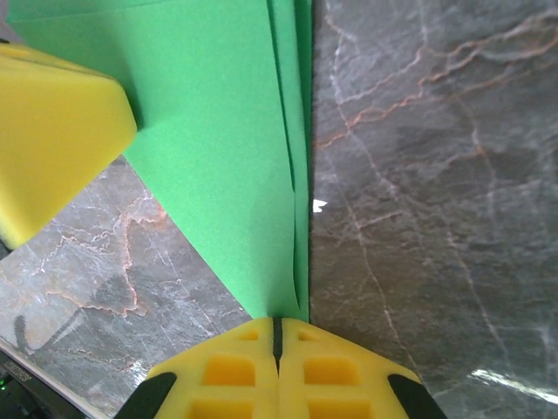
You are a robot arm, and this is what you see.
**Ranking the point at (118, 79) and the point at (453, 231) by distance from the camera, which comes out farther?**
the point at (118, 79)

**How much distance separates the camera from the paper at (227, 131)? I need it in mm.**
roughly 74 mm

**Distance of the point at (233, 360) from the lens? I need it in mm.**
roughly 71 mm

**How far does the camera sit from the point at (295, 106)? I need it in mm.**
roughly 63 mm

**Camera-to-point at (305, 228) range? I need it in mm.**
roughly 74 mm

**Is the point at (183, 309) or the point at (243, 234) the nearer one?**
the point at (243, 234)

